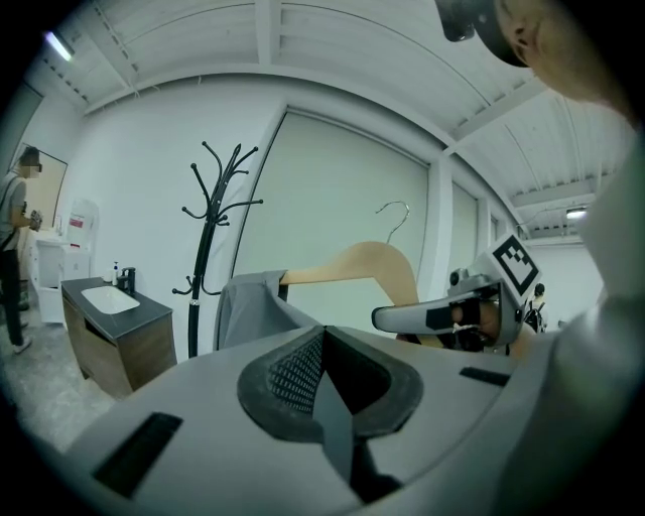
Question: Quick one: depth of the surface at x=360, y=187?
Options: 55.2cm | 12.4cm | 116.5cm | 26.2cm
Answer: 116.5cm

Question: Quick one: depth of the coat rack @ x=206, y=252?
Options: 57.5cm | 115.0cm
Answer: 57.5cm

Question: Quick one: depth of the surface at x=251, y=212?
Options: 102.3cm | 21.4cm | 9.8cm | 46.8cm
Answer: 102.3cm

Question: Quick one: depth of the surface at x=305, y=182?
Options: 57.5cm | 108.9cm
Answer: 108.9cm

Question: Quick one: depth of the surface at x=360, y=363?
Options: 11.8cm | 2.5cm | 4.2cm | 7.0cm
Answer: 7.0cm

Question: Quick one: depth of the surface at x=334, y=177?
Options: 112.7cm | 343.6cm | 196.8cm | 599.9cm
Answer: 112.7cm

